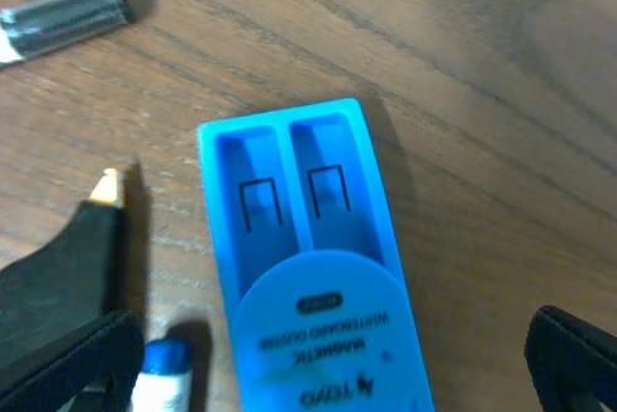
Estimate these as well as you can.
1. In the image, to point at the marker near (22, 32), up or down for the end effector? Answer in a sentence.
To point straight at the marker near (22, 32), the robot's hand shifts in its camera picture up.
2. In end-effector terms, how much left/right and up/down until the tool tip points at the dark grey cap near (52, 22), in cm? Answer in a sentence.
To line the gripper up with the dark grey cap near (52, 22), it should move 9.2 centimetres to the left and 6.6 centimetres up.
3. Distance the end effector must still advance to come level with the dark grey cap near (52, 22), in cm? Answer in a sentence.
Along the tool axis, the dark grey cap near (52, 22) sits beyond the tool tip by 7.3 centimetres.
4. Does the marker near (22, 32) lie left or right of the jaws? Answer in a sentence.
From the hand's current position, the marker near (22, 32) is to the left.
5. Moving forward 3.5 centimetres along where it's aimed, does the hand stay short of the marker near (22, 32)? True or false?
True.
